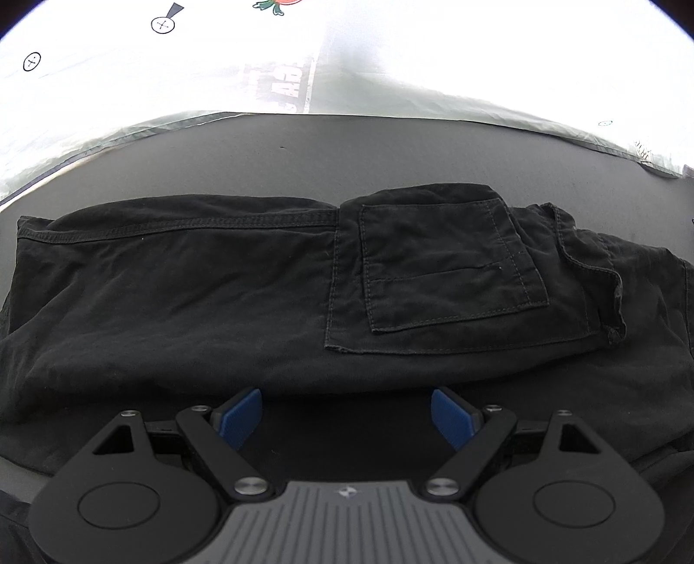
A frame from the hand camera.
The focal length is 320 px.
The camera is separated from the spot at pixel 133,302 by 19.7 centimeters.
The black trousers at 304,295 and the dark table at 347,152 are 17.1 centimeters apart.
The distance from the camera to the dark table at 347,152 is 28.2 centimeters.
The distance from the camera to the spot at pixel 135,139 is 30.9 centimeters.
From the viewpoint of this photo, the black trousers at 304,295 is 19.6 centimeters away.
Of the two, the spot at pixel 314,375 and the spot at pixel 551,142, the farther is the spot at pixel 551,142.
